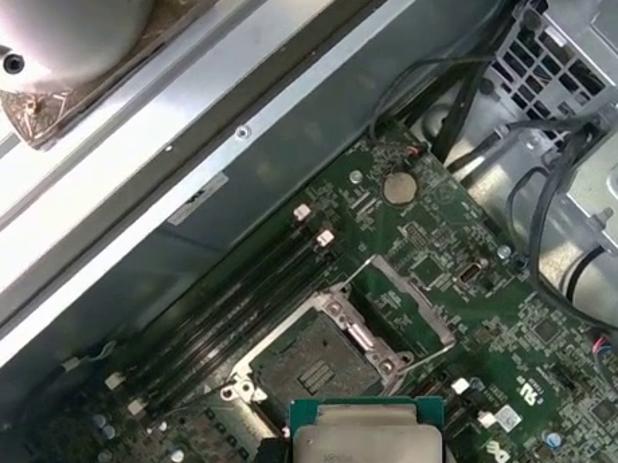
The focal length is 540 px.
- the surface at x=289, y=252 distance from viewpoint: 12.8 in.
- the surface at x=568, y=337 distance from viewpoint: 12.1 in.
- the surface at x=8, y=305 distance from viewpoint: 7.1 in.
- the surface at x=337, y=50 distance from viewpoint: 7.2 in.
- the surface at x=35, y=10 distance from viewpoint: 11.9 in.
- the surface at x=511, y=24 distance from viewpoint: 11.6 in.
